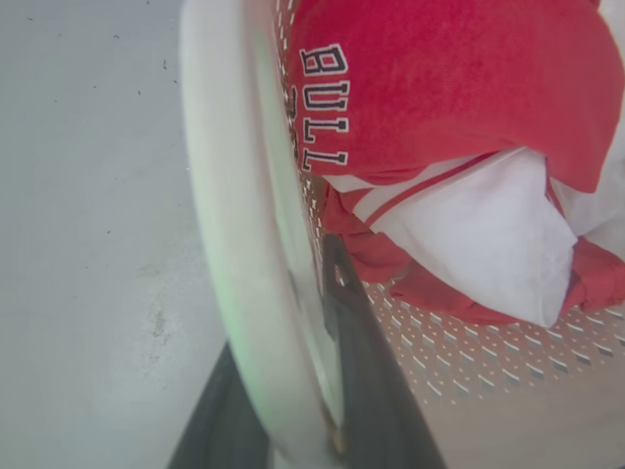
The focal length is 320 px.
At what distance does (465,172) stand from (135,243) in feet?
0.688

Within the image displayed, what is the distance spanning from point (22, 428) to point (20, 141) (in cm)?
23.9

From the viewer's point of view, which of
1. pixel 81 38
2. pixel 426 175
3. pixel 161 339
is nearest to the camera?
pixel 426 175

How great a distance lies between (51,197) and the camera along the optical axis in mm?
213

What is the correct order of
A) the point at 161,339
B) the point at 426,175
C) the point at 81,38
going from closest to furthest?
the point at 426,175
the point at 81,38
the point at 161,339

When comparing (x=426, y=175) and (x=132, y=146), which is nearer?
(x=426, y=175)

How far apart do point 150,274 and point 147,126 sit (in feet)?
0.333

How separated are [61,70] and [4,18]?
0.143 feet

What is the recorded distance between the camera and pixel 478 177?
0.129 m

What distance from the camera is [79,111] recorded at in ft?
0.650

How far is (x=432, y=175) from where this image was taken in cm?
13.5

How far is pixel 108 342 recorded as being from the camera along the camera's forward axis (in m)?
0.242

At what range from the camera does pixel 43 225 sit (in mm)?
218

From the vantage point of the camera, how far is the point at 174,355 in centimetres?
24.9

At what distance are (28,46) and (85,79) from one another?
0.039 metres

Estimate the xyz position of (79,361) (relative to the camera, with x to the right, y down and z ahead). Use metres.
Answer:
(-0.180, 0.098, 0.246)

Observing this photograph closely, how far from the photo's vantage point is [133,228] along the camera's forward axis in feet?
0.722

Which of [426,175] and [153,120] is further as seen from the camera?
[153,120]

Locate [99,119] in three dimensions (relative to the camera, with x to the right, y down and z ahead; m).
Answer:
(-0.135, -0.073, 0.200)

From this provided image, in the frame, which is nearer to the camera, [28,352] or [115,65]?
[115,65]

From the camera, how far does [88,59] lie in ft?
0.620

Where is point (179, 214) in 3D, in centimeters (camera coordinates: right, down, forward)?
(-9.0, -1.4, 21.8)

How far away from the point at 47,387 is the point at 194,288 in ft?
0.506
